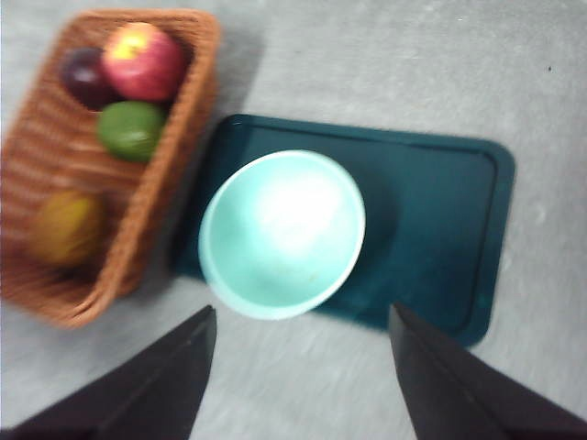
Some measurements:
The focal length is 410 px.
**If the green fruit seen at [131, 131] gets towed away from the middle of the image, which side goes first, right or left?**
Left.

**Should a stitched panorama frame go on the left or right edge to reveal more space on the green fruit seen at [131, 131]'s side of the gripper?**
Left.

